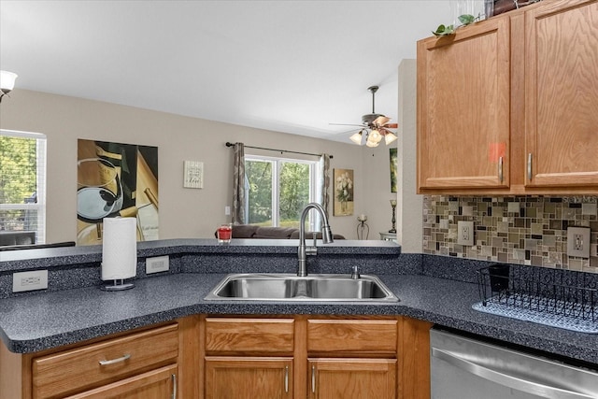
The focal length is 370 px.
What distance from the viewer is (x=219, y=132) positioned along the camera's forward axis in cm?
536

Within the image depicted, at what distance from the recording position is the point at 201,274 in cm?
203

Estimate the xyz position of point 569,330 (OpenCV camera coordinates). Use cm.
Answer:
(85, 41, 118)

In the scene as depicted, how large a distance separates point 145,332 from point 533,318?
135 cm

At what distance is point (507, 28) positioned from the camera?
4.82 ft

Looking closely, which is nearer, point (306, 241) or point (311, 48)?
point (306, 241)

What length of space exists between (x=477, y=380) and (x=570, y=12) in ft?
4.36

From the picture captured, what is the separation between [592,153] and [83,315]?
72.4 inches

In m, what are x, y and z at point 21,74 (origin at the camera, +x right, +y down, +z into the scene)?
(-2.57, -1.16, 3.48)

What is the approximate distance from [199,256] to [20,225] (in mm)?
2910

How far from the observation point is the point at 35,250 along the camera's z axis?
6.27ft

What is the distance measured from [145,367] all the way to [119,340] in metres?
0.15

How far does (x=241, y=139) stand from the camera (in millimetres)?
5605

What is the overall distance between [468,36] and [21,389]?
79.1 inches

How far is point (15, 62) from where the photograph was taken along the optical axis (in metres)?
3.26

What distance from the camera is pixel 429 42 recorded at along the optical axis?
5.52 ft

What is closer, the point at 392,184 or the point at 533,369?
the point at 533,369

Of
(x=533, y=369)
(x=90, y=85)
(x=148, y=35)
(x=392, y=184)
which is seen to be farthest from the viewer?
(x=392, y=184)

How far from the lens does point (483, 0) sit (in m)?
1.63

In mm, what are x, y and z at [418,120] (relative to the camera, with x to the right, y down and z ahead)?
(545, -363, 1713)

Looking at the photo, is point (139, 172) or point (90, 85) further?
point (139, 172)

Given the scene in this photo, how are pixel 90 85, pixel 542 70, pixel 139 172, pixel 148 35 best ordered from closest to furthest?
pixel 542 70, pixel 148 35, pixel 90 85, pixel 139 172

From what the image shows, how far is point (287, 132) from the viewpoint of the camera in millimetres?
6141
